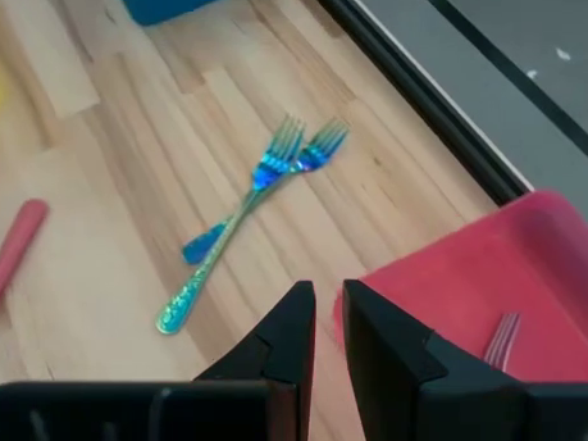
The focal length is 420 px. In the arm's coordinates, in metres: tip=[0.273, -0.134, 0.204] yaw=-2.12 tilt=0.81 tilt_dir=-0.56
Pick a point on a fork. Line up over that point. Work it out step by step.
Fork: at (272, 169)
Spot straight below the gripper: (303, 379)
Error right in the image: about -0.027 m
Error up in the image: about 0.170 m
Image right, in the arm's axes = (cos(yaw), sin(yaw)) = (cos(-2.12), sin(-2.12)) = (-0.522, -0.853)
Image up, in the arm's axes = (-sin(yaw), cos(yaw)) = (0.853, -0.522)
Move = error right * image right + error up * image up = -0.027 * (-0.522, -0.853) + 0.170 * (0.853, -0.522) = (0.159, -0.066) m
New position = tip + move = (0.273, -0.134) + (0.159, -0.066) = (0.432, -0.200) m
Length of the move = sqrt(0.159^2 + (-0.066)^2) = 0.172 m
Already lined up (within 0.02 m)? 0.172 >= 0.02, so no
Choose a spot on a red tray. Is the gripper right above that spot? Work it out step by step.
Red tray: at (528, 264)
Spot straight below the gripper: (303, 379)
Error right in the image: about 0.183 m
Error up in the image: about 0.088 m
Image right, in the arm's axes = (cos(yaw), sin(yaw)) = (cos(-2.12), sin(-2.12)) = (-0.522, -0.853)
Image up, in the arm's axes = (-sin(yaw), cos(yaw)) = (0.853, -0.522)
Move = error right * image right + error up * image up = 0.183 * (-0.522, -0.853) + 0.088 * (0.853, -0.522) = (-0.020, -0.202) m
New position = tip + move = (0.273, -0.134) + (-0.020, -0.202) = (0.253, -0.336) m
Length of the move = sqrt((-0.020)^2 + (-0.202)^2) = 0.203 m
Lined up (within 0.02 m)? 0.203 >= 0.02, so no
